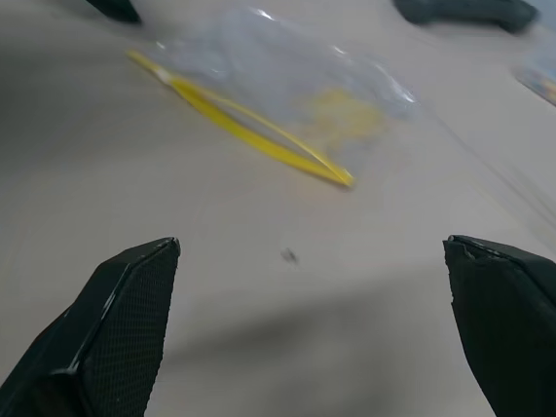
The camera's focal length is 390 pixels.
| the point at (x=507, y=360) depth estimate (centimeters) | 7 |
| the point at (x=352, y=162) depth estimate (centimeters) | 29 |
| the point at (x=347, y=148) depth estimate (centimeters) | 30 |
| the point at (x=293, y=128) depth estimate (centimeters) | 30 |
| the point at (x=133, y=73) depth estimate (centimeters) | 31 |
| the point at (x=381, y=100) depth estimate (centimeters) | 35 |
